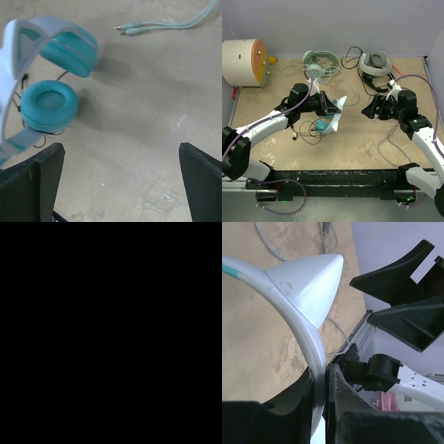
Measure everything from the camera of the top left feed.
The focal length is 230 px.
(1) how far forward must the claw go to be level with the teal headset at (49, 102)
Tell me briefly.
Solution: Roughly 15.6 cm ahead of the tips.
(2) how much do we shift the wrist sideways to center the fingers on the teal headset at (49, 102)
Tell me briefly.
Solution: 11.0 cm to the left or so.
